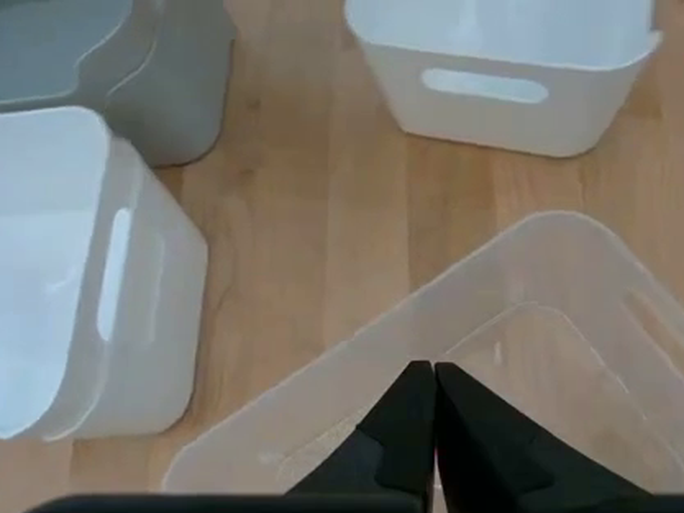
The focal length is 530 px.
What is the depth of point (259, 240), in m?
0.311
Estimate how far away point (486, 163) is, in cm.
30.0
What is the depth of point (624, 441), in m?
0.246
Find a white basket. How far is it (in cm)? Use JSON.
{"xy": [506, 74], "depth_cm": 23.3}
